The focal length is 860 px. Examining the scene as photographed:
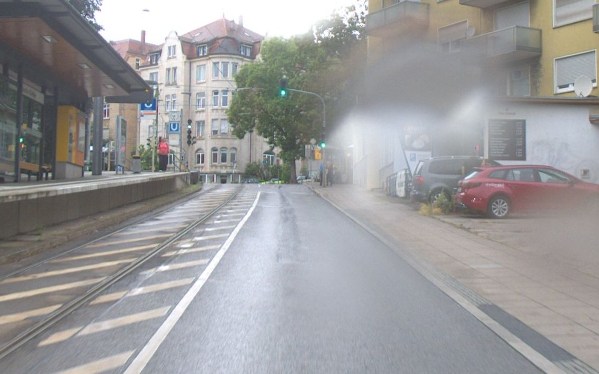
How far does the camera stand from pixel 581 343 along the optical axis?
23.5 feet

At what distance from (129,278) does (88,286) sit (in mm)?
702

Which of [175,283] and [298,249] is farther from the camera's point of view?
[298,249]

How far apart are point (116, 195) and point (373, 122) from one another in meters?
24.3

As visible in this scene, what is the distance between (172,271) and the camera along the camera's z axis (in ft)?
38.2

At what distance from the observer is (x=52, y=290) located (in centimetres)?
986

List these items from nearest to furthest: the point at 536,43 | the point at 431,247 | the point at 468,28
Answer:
the point at 431,247
the point at 536,43
the point at 468,28

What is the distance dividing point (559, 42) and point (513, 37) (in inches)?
76.6

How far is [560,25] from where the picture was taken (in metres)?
36.2

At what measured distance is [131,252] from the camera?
1405cm

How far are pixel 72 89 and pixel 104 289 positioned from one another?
16393 millimetres

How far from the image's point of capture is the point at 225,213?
78.4 ft

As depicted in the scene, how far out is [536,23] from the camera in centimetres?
3737

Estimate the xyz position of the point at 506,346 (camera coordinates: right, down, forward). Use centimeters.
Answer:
(173, 128, 714)

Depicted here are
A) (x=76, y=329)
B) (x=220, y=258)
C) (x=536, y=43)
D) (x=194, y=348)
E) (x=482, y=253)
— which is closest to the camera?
(x=194, y=348)

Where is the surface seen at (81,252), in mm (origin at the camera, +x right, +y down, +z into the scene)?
(-3449, 980, 13734)

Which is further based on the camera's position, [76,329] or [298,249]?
[298,249]

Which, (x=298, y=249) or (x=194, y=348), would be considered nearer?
(x=194, y=348)

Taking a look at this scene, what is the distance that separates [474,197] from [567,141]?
1148 cm

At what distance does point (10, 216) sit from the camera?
15.7 metres

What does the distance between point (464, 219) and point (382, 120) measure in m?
25.8

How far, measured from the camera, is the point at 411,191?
32894mm

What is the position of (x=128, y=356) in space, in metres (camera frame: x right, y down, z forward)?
(-1.27, 1.21, 6.51)
